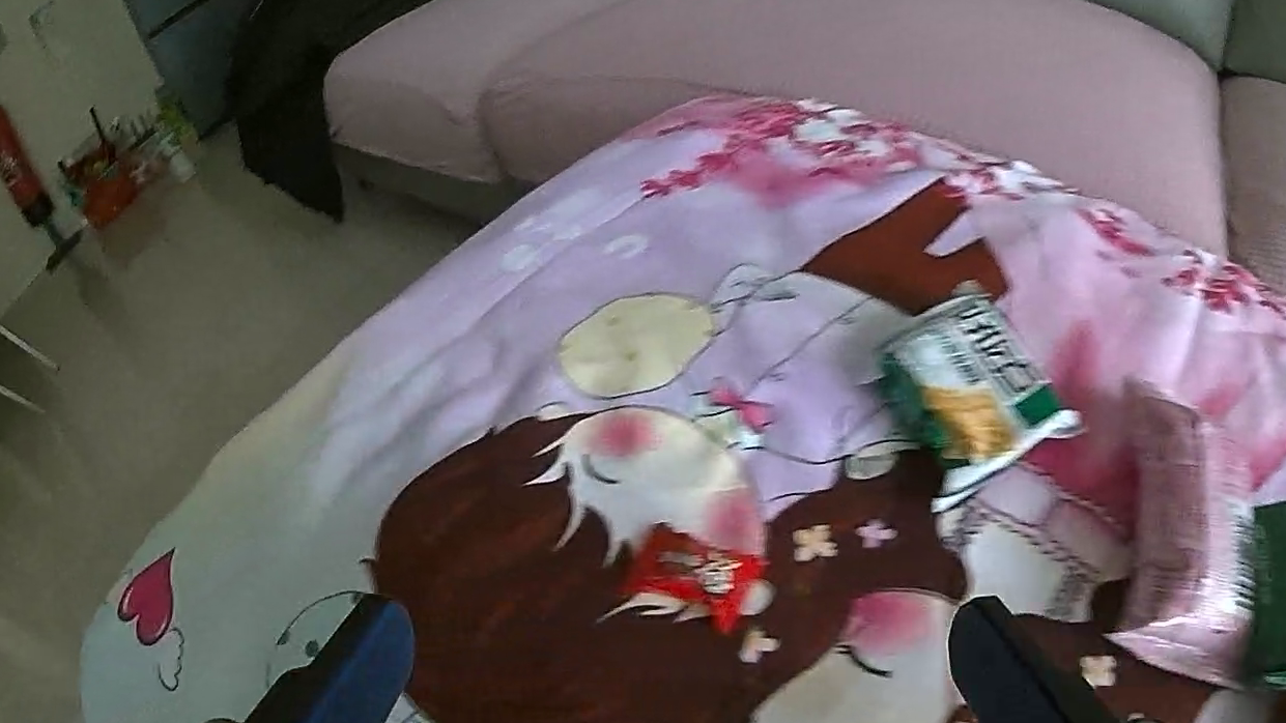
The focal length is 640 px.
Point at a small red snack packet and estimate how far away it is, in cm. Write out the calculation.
Position in the image: (682, 569)
Endpoints: (638, 553), (746, 597)
Apparent size = √((746 − 638)² + (597 − 553)²) = 117 px
Real size ≈ 4.0 cm
Distance = focal length × real size ÷ apparent size = 640 × 4.0 ÷ 117 = 21.9 cm
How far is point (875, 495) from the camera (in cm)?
21.5
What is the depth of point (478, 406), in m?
0.266
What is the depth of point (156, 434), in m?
1.260
